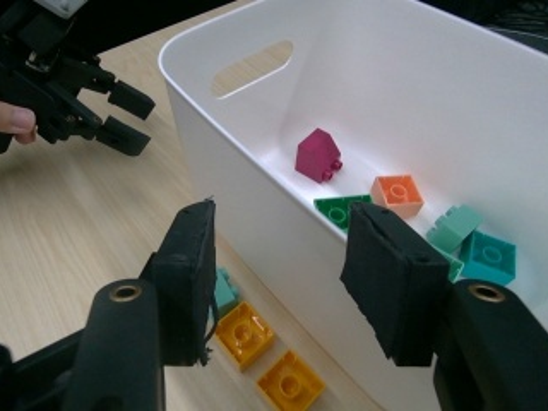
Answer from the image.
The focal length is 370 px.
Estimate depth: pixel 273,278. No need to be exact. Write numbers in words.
twenty-five centimetres
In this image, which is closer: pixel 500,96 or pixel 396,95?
pixel 500,96
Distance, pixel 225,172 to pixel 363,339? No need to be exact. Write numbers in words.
twelve centimetres
